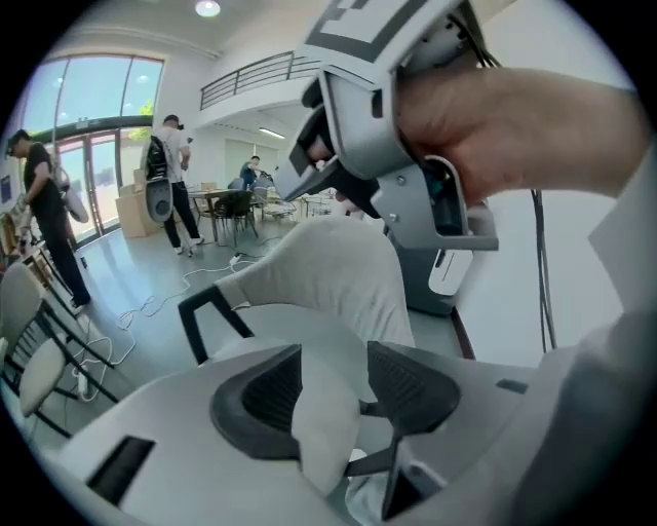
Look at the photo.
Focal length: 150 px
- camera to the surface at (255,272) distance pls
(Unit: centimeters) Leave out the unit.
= 36.8
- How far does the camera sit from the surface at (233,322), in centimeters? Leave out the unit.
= 39.3
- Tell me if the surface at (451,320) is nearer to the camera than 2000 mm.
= Yep.
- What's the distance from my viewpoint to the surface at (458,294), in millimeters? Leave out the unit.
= 1128
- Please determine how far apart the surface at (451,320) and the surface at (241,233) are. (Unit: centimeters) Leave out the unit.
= 290.5
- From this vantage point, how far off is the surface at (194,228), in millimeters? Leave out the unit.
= 1592
